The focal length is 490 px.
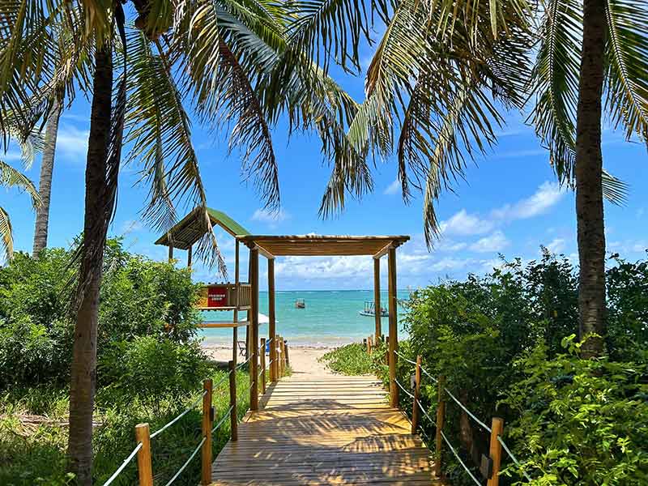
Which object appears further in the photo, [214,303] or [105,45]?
[214,303]

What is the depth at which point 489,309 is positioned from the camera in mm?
4602

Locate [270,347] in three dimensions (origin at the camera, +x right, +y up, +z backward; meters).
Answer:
(-1.10, -2.13, -9.95)

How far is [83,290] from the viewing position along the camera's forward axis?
14.2 feet

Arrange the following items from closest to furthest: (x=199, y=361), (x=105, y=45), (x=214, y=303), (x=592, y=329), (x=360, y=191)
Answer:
(x=592, y=329) → (x=105, y=45) → (x=360, y=191) → (x=199, y=361) → (x=214, y=303)

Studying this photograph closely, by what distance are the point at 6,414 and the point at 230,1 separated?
22.0 feet

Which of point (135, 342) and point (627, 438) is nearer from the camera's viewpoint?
point (627, 438)

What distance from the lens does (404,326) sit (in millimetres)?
6730

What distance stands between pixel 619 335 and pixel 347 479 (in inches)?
103

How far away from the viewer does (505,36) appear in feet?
14.3

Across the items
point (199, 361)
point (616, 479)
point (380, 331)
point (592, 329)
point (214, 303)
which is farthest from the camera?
point (214, 303)

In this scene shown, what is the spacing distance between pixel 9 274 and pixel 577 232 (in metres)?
9.99

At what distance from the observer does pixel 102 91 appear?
15.4ft

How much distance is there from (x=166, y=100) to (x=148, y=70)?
0.38 meters

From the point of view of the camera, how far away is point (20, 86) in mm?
4004

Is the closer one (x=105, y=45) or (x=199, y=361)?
(x=105, y=45)

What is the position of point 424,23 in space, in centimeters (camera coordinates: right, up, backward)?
(82, 178, -397)

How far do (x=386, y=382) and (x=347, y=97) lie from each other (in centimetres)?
501

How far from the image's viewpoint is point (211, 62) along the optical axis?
162 inches

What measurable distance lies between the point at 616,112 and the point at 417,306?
3.06m

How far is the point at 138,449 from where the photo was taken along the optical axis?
2877 mm

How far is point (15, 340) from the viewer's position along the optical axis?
8203 millimetres

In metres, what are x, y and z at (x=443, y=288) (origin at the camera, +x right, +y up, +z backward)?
(1.38, -0.53, -5.66)
